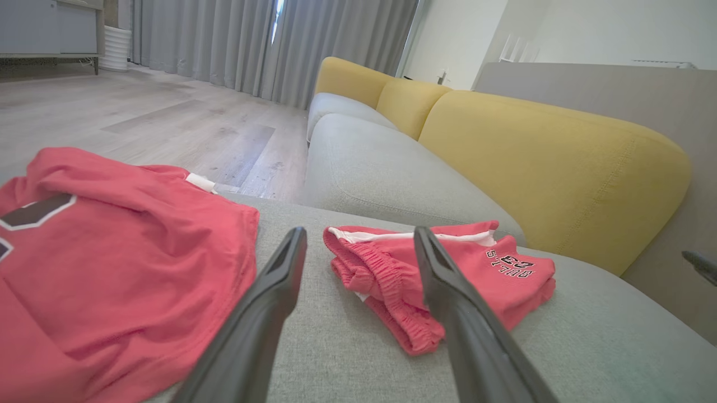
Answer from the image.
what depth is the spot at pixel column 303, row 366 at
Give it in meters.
0.2 m
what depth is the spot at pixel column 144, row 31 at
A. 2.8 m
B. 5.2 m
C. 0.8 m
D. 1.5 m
A. 2.8 m
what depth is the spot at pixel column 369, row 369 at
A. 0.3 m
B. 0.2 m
B. 0.2 m
